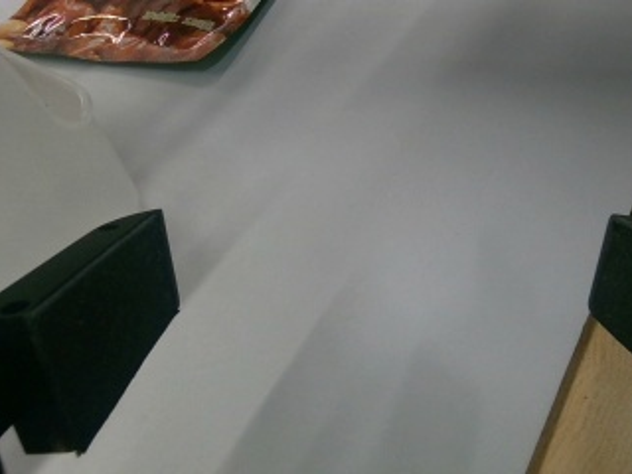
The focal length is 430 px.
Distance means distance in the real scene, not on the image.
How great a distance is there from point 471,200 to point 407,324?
0.188 ft

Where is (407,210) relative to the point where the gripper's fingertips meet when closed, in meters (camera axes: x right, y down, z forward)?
(0.016, -0.012, 0.054)

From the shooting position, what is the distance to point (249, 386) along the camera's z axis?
13.6 centimetres

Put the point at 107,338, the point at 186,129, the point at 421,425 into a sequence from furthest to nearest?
the point at 186,129 > the point at 421,425 > the point at 107,338

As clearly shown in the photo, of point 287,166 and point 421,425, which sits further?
point 287,166

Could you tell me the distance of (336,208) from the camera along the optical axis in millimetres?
170

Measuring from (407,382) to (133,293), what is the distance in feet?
0.28

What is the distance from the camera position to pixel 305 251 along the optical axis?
0.16 m

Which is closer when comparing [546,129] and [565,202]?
[565,202]

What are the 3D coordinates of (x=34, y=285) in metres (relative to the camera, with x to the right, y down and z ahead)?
(-0.041, 0.007, 0.067)

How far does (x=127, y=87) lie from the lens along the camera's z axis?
0.24 meters

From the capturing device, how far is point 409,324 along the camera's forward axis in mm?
138

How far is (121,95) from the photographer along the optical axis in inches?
9.23

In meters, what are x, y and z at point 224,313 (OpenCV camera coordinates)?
(-0.031, 0.026, 0.152)

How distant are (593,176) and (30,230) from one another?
0.647 feet

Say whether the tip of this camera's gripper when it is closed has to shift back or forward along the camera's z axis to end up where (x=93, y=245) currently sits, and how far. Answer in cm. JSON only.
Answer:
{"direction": "back", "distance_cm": 3.3}

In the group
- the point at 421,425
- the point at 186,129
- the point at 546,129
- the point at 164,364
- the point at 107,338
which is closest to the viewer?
the point at 107,338

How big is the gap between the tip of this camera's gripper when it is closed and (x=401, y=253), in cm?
4.5

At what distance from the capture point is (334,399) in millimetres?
129

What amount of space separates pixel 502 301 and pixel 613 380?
1.60 inches

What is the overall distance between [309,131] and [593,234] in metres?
0.12

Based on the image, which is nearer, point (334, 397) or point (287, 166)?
point (334, 397)

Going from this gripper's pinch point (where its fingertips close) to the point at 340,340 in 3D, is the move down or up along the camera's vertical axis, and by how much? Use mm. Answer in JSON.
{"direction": "down", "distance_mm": 32}

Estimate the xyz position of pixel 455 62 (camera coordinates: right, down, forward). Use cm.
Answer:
(7.0, -8.8, 21.0)

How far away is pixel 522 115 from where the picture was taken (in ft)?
0.60

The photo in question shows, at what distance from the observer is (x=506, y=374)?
0.12 m

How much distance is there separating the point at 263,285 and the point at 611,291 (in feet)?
0.35
